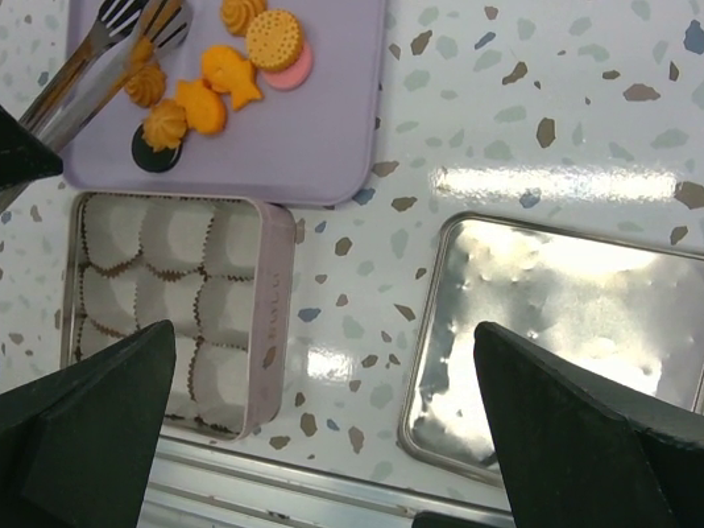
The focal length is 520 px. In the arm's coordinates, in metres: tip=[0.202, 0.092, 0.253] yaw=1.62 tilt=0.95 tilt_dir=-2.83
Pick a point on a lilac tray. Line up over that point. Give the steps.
Lilac tray: pixel (298, 148)
Where the gripper would land: (442, 304)
Gap right in the picture ≈ -0.112 m
Gap up in the picture ≈ 0.124 m
Picture right, in the arm's axes = (cos(yaw), sin(yaw)) = (cos(1.62), sin(1.62)) = (-0.049, 0.999)
Picture up, in the arm's axes = (-sin(yaw), cos(yaw)) = (-0.999, -0.049)
Move = gap right × picture right + gap up × picture up = -0.112 × (-0.049, 0.999) + 0.124 × (-0.999, -0.049) = (-0.118, -0.118) m
Target = tip + move = (0.202, 0.092) + (-0.118, -0.118) = (0.084, -0.026) m
Length of the move = √((-0.118)² + (-0.118)²) = 0.167 m
Lined up before the move (within 0.02 m)? 0.167 ≥ 0.02, so no
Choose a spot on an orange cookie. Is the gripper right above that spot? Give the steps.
Orange cookie: pixel (274, 32)
Where the gripper would land: (442, 304)
Gap right in the picture ≈ -0.122 m
Gap up in the picture ≈ 0.210 m
Picture right, in the arm's axes = (cos(yaw), sin(yaw)) = (cos(1.62), sin(1.62)) = (-0.049, 0.999)
Picture up, in the arm's axes = (-sin(yaw), cos(yaw)) = (-0.999, -0.049)
Move = gap right × picture right + gap up × picture up = -0.122 × (-0.049, 0.999) + 0.210 × (-0.999, -0.049) = (-0.204, -0.132) m
Target = tip + move = (0.202, 0.092) + (-0.204, -0.132) = (-0.002, -0.040) m
Length of the move = √((-0.204)² + (-0.132)²) = 0.243 m
Lined up (within 0.02 m)? 0.243 ≥ 0.02, so no
